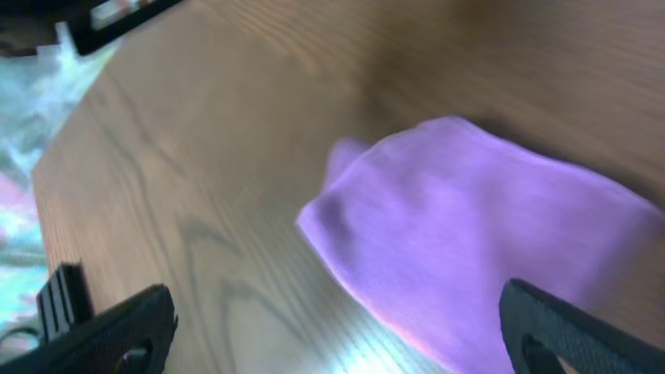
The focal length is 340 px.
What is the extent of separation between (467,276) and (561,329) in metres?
0.113

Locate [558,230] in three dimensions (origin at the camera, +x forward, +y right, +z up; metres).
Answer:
(0.163, 0.112, -0.022)

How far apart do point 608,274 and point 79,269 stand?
564 mm

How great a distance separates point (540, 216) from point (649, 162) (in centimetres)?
8.2

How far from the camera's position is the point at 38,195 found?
0.612 m

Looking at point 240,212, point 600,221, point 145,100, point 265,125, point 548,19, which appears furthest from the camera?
point 145,100

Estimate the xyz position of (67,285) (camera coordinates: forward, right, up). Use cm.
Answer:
(42.5, -33.4, -12.7)

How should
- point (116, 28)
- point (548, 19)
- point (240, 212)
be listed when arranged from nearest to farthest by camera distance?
point (116, 28)
point (548, 19)
point (240, 212)

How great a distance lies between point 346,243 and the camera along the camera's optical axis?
0.206 m

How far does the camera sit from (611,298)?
17.7 cm

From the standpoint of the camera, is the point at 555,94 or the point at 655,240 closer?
the point at 655,240

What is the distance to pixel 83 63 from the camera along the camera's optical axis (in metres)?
0.823

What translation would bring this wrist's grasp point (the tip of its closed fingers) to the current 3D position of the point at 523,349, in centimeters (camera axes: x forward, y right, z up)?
(-1.5, 4.6, -0.4)

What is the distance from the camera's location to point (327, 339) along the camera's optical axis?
0.814 ft

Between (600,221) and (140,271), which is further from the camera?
(140,271)

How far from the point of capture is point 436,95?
0.269m

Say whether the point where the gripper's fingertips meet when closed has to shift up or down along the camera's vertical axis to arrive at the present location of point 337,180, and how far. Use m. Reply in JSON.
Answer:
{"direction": "up", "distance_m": 0.038}

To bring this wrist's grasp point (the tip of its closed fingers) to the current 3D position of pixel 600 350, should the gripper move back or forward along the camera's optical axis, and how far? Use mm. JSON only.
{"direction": "back", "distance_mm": 36}

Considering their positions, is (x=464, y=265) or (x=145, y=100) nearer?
(x=464, y=265)

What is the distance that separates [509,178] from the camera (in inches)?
7.14

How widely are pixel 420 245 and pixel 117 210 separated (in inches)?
16.86

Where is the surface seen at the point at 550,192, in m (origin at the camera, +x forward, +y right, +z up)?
(0.169, 0.111, -0.004)

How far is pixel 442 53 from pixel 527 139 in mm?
104

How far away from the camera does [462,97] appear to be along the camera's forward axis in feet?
0.842

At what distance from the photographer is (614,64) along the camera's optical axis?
212 millimetres

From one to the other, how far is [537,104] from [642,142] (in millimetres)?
61

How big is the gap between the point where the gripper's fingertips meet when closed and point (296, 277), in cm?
19.0
